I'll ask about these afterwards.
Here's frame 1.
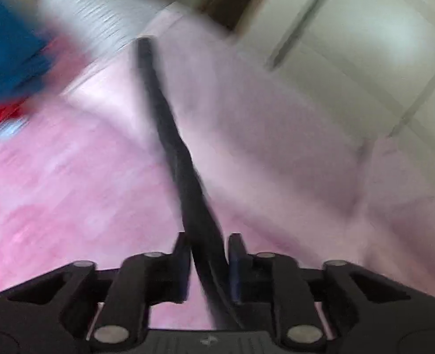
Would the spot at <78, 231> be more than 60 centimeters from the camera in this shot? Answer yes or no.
No.
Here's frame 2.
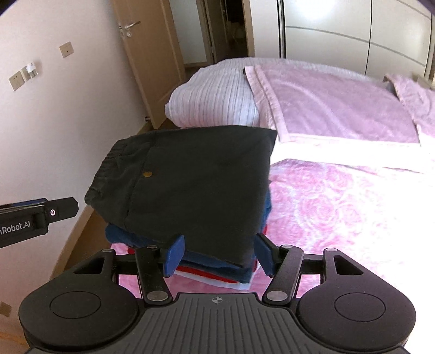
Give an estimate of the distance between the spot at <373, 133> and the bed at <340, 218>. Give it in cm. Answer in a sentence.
My estimate is 29 centimeters.
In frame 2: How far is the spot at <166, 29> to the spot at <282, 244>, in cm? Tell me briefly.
Straight line: 198 centimeters.
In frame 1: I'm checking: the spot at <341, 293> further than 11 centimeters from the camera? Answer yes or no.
No.
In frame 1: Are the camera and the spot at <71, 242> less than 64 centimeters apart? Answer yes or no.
Yes.
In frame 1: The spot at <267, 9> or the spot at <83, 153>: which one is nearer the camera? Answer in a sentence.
I'd say the spot at <83, 153>.
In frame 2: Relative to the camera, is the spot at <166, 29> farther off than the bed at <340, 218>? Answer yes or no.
Yes.
